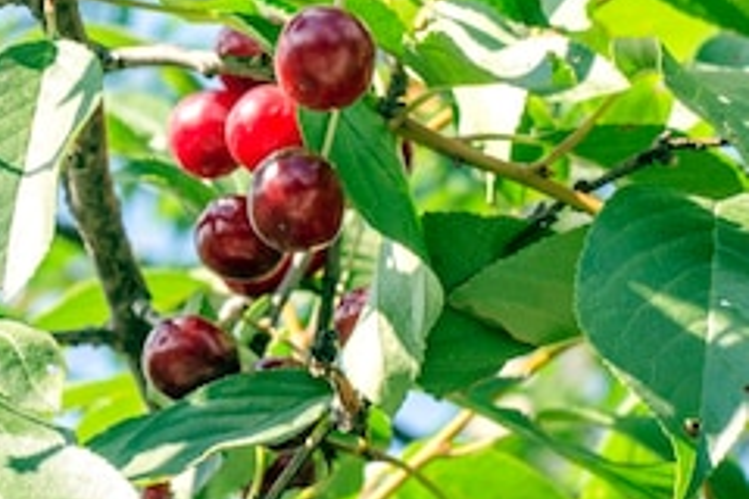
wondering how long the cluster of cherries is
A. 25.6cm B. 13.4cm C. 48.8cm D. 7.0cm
D

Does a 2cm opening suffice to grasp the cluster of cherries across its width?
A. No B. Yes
A

